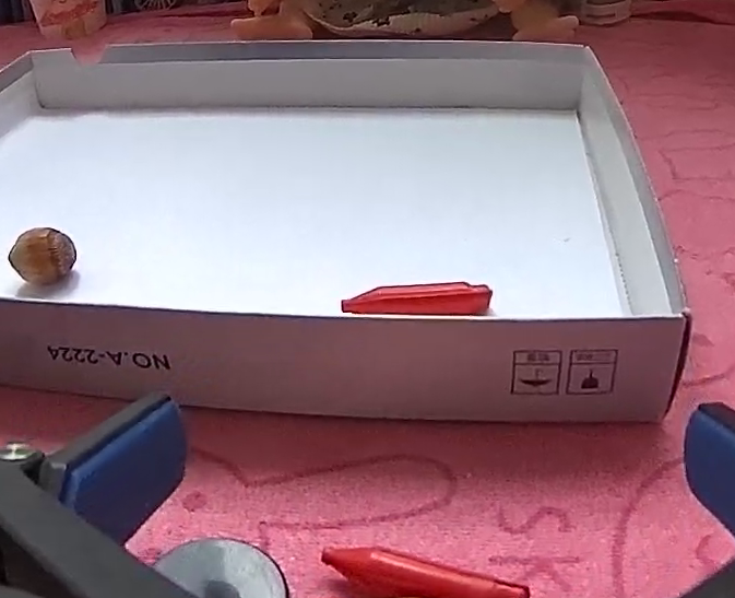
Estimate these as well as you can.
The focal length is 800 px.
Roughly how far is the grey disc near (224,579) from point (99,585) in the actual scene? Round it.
10cm.
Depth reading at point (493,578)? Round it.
16cm.
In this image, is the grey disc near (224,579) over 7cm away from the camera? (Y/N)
Y.
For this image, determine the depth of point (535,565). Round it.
17cm.
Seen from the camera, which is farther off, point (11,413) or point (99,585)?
Point (11,413).
